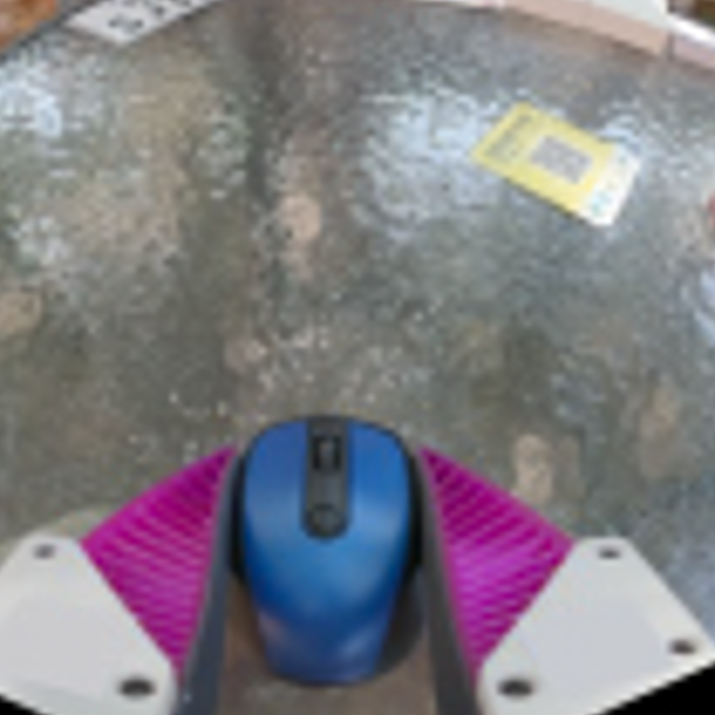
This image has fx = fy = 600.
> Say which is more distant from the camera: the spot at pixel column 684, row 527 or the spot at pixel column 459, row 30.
the spot at pixel column 459, row 30
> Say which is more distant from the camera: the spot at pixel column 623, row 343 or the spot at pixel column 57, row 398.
the spot at pixel column 623, row 343
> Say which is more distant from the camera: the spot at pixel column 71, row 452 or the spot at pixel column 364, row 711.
the spot at pixel column 71, row 452
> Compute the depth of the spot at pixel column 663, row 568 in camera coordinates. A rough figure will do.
194 millimetres
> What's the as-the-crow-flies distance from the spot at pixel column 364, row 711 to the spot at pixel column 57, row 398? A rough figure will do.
162 millimetres
